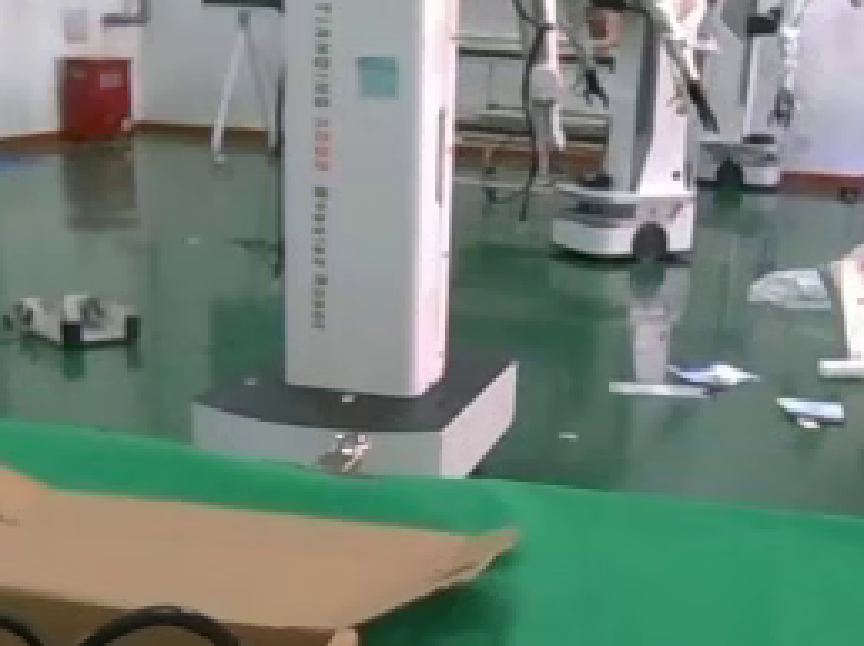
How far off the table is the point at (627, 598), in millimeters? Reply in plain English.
It's 0mm up.
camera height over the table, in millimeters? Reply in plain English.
It's 269mm up.
